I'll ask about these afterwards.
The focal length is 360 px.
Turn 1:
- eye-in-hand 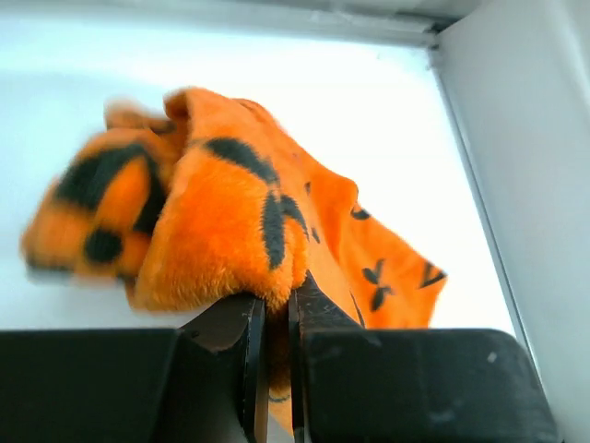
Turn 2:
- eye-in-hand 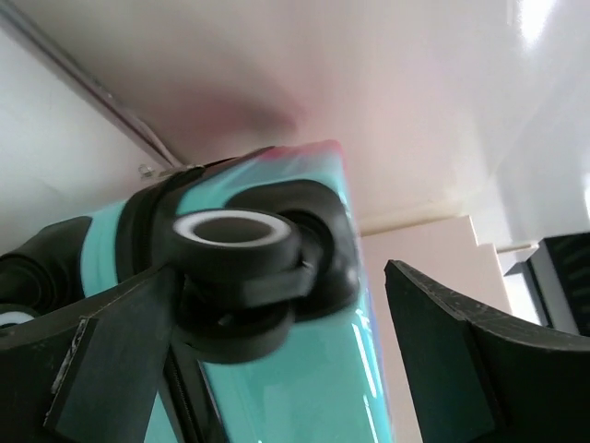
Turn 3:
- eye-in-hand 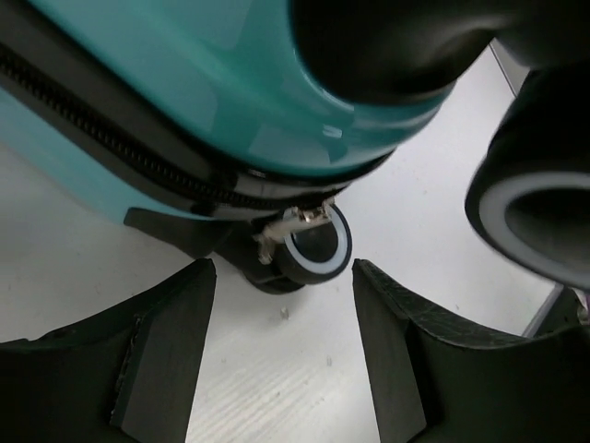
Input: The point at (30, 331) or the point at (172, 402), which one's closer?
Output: the point at (172, 402)
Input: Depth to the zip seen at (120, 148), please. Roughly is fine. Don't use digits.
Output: ninety millimetres
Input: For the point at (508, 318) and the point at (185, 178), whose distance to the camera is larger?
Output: the point at (508, 318)
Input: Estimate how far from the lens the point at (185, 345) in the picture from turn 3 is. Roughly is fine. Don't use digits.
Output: one hundred ten millimetres
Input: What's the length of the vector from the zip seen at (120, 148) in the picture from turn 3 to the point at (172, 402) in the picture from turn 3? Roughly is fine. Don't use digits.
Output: seventy millimetres
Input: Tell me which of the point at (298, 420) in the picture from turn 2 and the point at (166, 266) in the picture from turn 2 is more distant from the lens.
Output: the point at (298, 420) in the picture from turn 2
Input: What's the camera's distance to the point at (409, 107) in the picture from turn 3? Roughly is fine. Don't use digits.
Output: seventy-nine millimetres
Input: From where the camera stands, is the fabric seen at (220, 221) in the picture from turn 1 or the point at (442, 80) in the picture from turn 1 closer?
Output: the fabric seen at (220, 221) in the picture from turn 1
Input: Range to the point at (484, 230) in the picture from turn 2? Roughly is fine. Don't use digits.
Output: one thousand one hundred eighty millimetres
